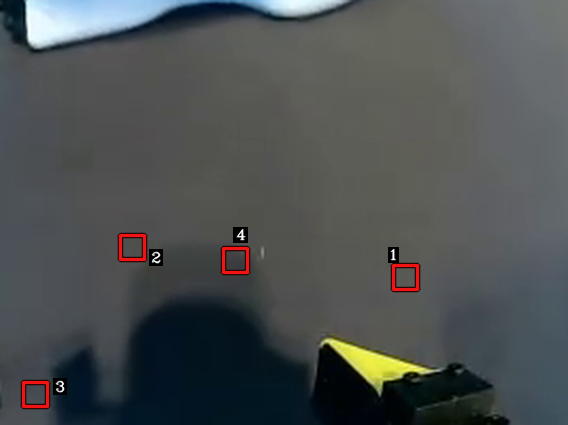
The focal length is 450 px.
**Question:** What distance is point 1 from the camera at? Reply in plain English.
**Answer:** From the viewpoint of this photo, point 1 is 23.8 cm away.

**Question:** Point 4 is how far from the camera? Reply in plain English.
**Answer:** The distance from the camera to point 4 is 22.2 cm.

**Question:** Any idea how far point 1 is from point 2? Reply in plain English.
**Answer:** Point 2 lies at a distance from point 1 of about 14.5 cm.

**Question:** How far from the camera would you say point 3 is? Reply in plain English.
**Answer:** Looking through the camera, point 3 is about 19.0 cm away.

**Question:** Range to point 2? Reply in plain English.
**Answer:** The depth of point 2 is 21.4 cm.

